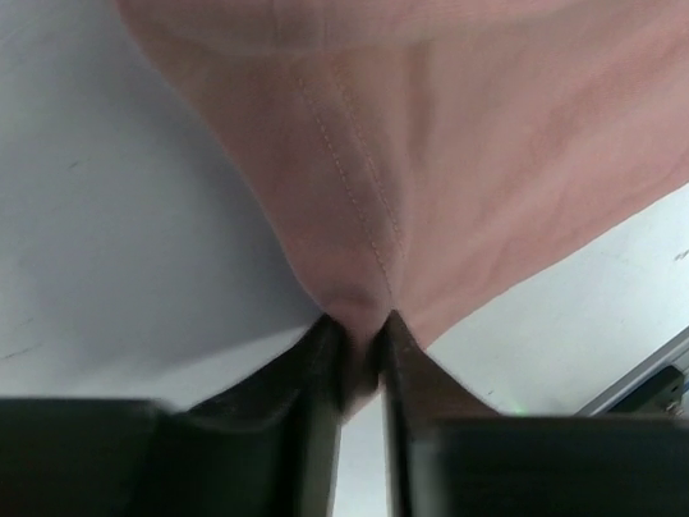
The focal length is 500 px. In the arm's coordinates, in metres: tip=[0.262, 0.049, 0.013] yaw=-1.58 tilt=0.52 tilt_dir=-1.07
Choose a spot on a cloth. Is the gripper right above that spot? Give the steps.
Cloth: at (439, 118)
Where the gripper would land: (356, 307)
Error right in the image ≈ 0.022 m
Error up in the image ≈ 0.057 m
Image right, in the arm's axes = (cos(yaw), sin(yaw)) = (cos(-1.58), sin(-1.58)) = (-0.009, -1.000)
Image up, in the arm's axes = (-sin(yaw), cos(yaw)) = (1.000, -0.009)
Move = error right × image right + error up × image up = 0.022 × (-0.009, -1.000) + 0.057 × (1.000, -0.009) = (0.057, -0.023) m
Target = tip + move = (0.262, 0.049) + (0.057, -0.023) = (0.319, 0.026) m
Distance to move = √(0.057² + (-0.023)²) = 0.061 m
Lined up (within 0.02 m)? 0.061 ≥ 0.02, so no
